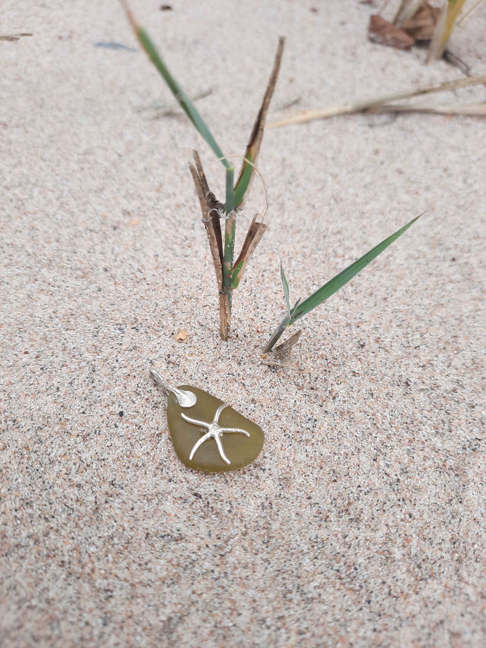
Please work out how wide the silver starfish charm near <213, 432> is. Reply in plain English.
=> The true width of the silver starfish charm near <213, 432> is 0.019 m.
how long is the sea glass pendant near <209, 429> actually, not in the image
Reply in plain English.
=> The estimated length of the sea glass pendant near <209, 429> is 0.037 m.
